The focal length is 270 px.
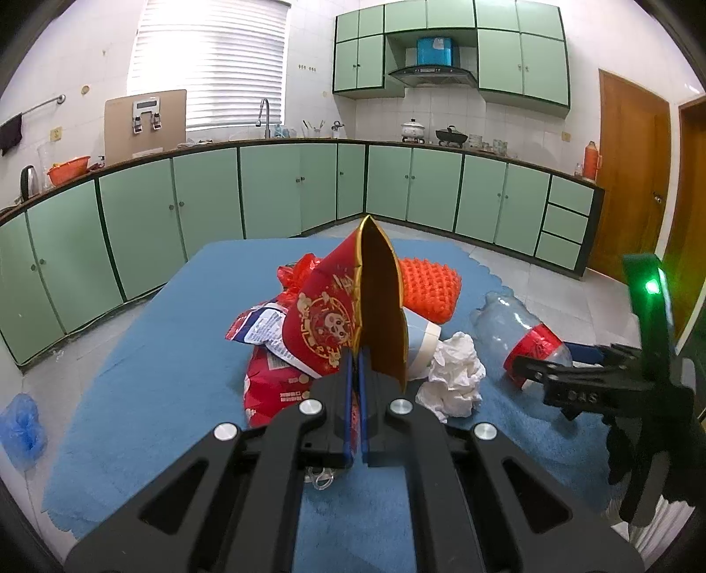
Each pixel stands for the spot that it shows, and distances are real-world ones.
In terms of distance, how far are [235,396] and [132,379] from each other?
13.0 centimetres

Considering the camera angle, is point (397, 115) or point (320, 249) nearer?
point (320, 249)

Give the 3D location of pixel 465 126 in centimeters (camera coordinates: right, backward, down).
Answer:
(107.5, -216.1, -160.1)

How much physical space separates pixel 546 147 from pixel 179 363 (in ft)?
9.32

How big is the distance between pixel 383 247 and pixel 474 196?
2.18 meters

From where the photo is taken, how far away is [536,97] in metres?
1.34

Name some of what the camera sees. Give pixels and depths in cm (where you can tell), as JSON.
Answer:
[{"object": "red wrapper", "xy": [260, 326], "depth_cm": 21.0}, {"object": "blue bag", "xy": [20, 426]}]

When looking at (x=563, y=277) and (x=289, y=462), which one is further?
(x=563, y=277)

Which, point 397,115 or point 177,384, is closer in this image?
point 177,384

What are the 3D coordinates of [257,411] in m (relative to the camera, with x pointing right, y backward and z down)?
(-0.070, -0.170, 0.086)

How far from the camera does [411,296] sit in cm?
25.3

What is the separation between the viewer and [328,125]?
2.47 meters

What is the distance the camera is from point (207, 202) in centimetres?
133.5

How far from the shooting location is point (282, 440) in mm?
62

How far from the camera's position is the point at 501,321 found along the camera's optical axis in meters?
0.23

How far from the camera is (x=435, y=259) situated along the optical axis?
1.569 feet

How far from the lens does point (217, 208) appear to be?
4.600ft

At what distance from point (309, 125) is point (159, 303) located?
2.58 metres
